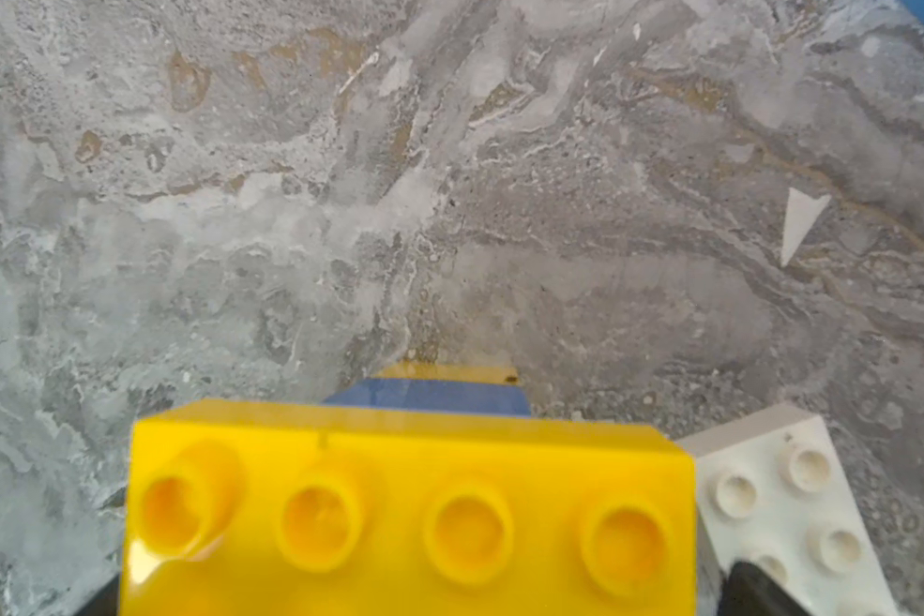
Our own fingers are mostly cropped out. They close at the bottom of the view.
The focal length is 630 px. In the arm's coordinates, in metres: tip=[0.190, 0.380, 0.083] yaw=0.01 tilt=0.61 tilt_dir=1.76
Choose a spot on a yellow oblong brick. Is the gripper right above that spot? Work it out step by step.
Yellow oblong brick: at (406, 569)
Going straight down, the gripper lands at: (446, 605)
Error right in the picture: about 0.000 m
Error up in the picture: about 0.016 m
Picture right, in the arm's axes = (cos(yaw), sin(yaw)) = (cos(0.01), sin(0.01)) = (1.000, 0.010)
Picture up, in the arm's axes = (-sin(yaw), cos(yaw)) = (-0.010, 1.000)
Move = error right * picture right + error up * picture up = 0.000 * (1.000, 0.010) + 0.016 * (-0.010, 1.000) = (0.000, 0.016) m
Goal = tip + move = (0.190, 0.380) + (0.000, 0.016) = (0.190, 0.396) m
Length of the move = sqrt(0.000^2 + 0.016^2) = 0.016 m
Lined up (within 0.02 m)? 0.016 < 0.02, so yes
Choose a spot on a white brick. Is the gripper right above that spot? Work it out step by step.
White brick: at (795, 501)
Going straight down, the gripper lands at: (446, 605)
Error right in the picture: about 0.070 m
Error up in the picture: about 0.005 m
Picture right, in the arm's axes = (cos(yaw), sin(yaw)) = (cos(0.01), sin(0.01)) = (1.000, 0.010)
Picture up, in the arm's axes = (-sin(yaw), cos(yaw)) = (-0.010, 1.000)
Move = error right * picture right + error up * picture up = 0.070 * (1.000, 0.010) + 0.005 * (-0.010, 1.000) = (0.070, 0.006) m
Goal = tip + move = (0.190, 0.380) + (0.070, 0.006) = (0.260, 0.386) m
Length of the move = sqrt(0.070^2 + 0.006^2) = 0.070 m
Lined up (within 0.02 m)? 0.070 >= 0.02, so no
